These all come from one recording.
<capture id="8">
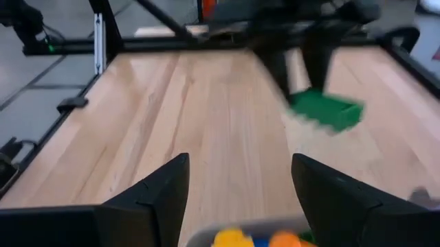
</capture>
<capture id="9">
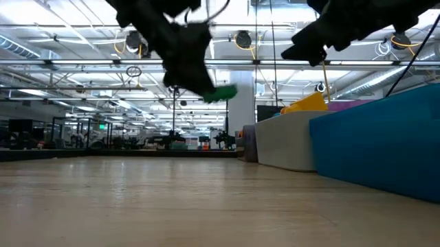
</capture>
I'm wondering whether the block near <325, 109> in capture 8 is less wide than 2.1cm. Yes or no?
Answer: no
